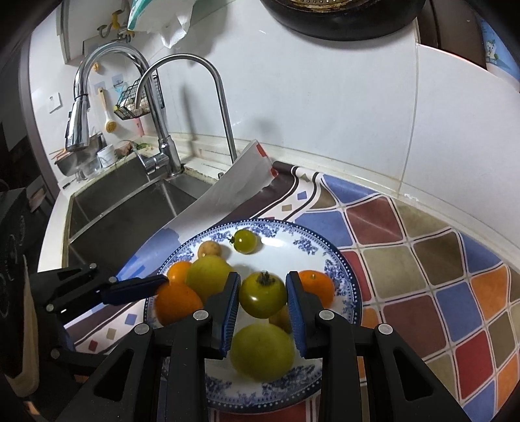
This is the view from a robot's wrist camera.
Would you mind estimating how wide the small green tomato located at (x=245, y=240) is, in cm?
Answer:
2.8
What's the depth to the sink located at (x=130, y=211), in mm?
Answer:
380
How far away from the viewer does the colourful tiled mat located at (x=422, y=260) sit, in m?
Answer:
0.183
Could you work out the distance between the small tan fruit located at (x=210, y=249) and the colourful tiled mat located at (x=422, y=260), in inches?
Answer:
9.9
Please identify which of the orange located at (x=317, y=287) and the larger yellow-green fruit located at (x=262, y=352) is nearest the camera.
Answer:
larger yellow-green fruit
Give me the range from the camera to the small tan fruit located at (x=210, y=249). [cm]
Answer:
20.8
